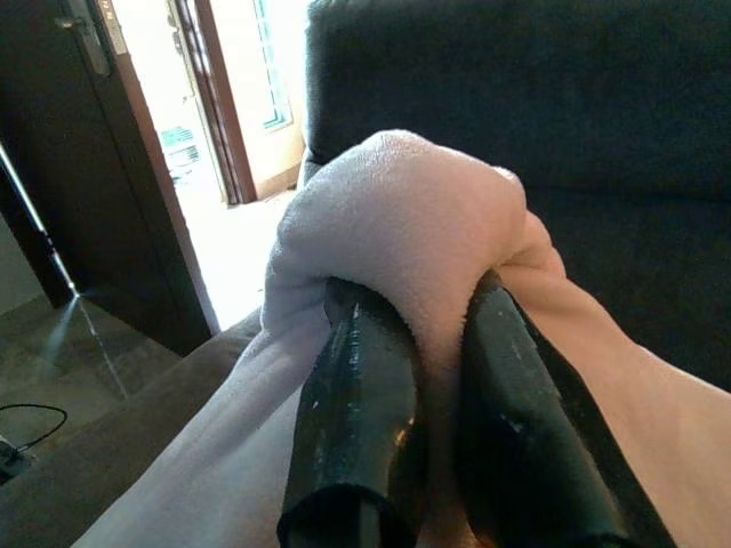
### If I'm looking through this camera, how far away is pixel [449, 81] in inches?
Around 17.7 in.

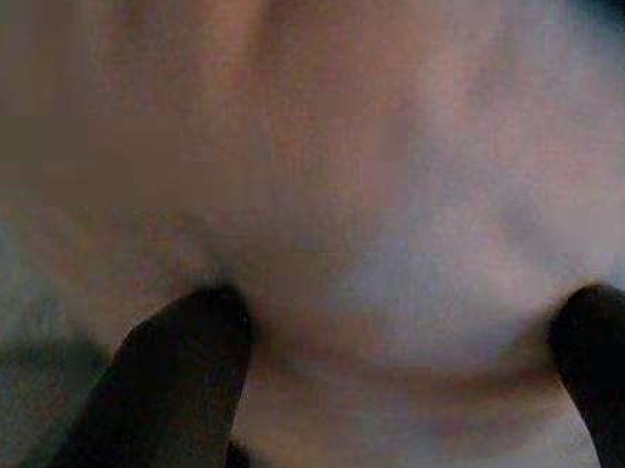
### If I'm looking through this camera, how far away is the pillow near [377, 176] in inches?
Around 2.9 in.

